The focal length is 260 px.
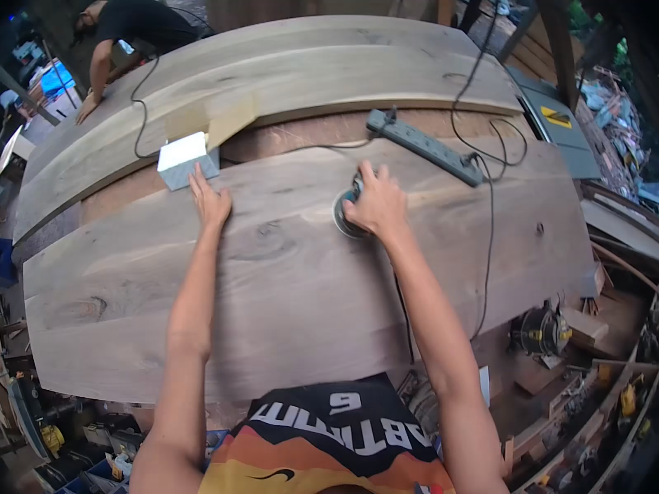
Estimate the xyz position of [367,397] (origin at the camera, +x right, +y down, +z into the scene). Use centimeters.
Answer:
(7.4, 28.2, 41.6)

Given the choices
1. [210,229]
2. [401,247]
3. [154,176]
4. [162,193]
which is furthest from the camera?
[154,176]

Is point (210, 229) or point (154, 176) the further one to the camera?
point (154, 176)

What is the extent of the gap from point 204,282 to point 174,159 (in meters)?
0.312

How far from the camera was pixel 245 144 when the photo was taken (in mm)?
641

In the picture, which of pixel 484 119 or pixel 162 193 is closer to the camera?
pixel 162 193

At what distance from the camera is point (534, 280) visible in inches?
23.98

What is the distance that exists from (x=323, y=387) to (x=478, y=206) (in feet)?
1.942

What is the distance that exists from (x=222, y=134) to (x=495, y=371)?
6.150 ft

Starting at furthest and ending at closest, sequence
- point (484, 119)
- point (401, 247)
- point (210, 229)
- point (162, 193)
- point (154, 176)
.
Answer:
point (484, 119), point (154, 176), point (162, 193), point (210, 229), point (401, 247)

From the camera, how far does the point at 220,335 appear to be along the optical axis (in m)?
0.494

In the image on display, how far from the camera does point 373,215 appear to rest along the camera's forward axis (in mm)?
400

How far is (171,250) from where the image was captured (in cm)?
53.3

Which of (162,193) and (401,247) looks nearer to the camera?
(401,247)

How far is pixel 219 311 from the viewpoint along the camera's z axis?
19.86 inches

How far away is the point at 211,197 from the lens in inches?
18.72

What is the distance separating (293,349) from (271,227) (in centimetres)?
26.5

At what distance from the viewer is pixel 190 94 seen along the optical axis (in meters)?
0.559

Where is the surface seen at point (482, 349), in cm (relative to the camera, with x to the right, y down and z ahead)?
(101.1, 64.9, 134.1)

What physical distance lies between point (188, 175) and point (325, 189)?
32.5 cm

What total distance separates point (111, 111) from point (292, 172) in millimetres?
726

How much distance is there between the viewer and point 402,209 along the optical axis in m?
0.402

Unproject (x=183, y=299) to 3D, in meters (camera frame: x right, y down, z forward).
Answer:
(-0.220, 0.077, 0.334)
